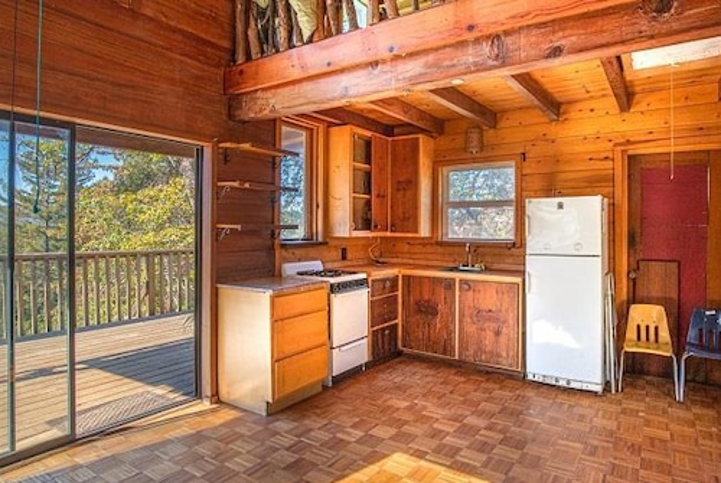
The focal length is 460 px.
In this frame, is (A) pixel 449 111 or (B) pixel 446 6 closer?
(B) pixel 446 6

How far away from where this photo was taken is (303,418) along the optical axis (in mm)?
3201

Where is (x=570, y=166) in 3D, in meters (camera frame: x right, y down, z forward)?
(2.00, -0.72, 4.24)

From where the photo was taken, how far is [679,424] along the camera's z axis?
119 inches

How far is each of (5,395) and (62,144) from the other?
141cm

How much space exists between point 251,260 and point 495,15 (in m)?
2.53

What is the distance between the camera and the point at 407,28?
2481mm

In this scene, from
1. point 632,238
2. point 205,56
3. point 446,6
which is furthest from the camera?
point 632,238

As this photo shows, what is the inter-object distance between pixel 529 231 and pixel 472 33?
1994 mm

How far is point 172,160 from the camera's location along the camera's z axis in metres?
4.40

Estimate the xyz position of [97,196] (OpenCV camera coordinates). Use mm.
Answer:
(-2235, -388, 3989)

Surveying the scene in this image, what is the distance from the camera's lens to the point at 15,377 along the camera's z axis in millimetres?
2600

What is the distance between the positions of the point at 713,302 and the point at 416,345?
102 inches

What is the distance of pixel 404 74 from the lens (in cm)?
263

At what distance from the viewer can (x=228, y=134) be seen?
3.54 metres

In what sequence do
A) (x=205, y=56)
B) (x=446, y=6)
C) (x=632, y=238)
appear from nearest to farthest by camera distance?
(x=446, y=6) → (x=205, y=56) → (x=632, y=238)

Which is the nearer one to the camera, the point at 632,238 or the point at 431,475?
the point at 431,475

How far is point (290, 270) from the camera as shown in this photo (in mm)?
4073

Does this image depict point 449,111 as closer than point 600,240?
No

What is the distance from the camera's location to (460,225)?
4929mm

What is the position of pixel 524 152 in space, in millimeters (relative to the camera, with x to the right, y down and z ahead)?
(1643, -898, 4481)

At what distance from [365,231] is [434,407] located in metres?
1.93

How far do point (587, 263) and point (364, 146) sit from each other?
2.47 metres
